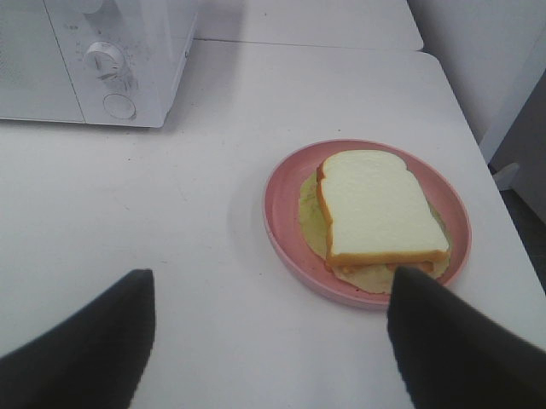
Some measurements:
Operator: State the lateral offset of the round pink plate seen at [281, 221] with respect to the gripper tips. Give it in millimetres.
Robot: 16 mm right
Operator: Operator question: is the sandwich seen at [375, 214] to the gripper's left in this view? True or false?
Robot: false
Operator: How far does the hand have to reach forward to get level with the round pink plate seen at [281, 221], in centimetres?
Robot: 30.0 cm
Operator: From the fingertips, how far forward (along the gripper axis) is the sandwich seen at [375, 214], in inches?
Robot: 10.7 in
